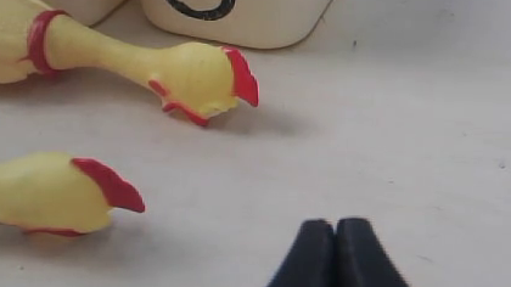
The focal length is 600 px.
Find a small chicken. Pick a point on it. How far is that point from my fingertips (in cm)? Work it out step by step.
Where the fingertips would meet: at (333, 261), depth ≈ 12.0 cm
Small chicken: at (54, 193), depth ≈ 29.9 cm
Forward = object depth - fingertip depth = 29.9 - 12.0 = 17.9 cm
Right of the fingertips ≈ -13.9 cm
Down from the fingertips ≈ 1.3 cm
Distance = √(forward² + right² + down²) = √(17.9² + (-13.9)² + 1.3²) = 22.7 cm
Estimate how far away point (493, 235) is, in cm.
35.9
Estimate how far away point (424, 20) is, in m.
0.583
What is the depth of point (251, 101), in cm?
40.8
